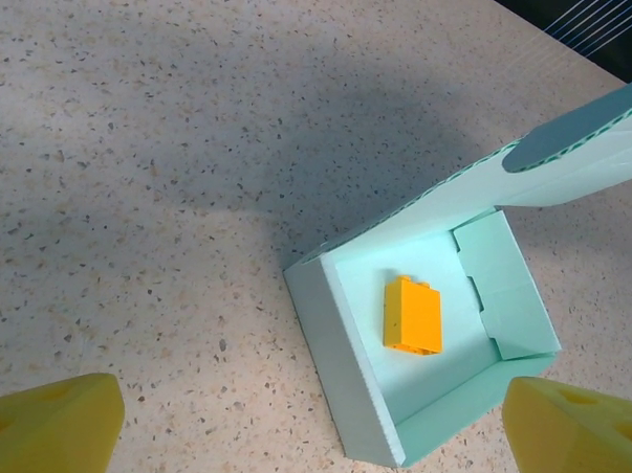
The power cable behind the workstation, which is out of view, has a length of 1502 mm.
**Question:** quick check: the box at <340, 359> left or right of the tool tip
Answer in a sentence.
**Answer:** The lateral correction needed for the box at <340, 359> is to the right.

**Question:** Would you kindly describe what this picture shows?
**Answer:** The picture shows an open pale mint-green box holding a yellow-orange block on a speckled surface, with two yellow gripper fingers at the lower edges of the view.

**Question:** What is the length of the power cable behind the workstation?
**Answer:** The power cable behind the workstation is 1502 mm long.

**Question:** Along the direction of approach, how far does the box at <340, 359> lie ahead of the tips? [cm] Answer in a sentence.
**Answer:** To be level with the box at <340, 359>, the gripper must still advance 7.9 cm.

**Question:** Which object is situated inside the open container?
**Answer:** A yellow-orange block is inside the open container.

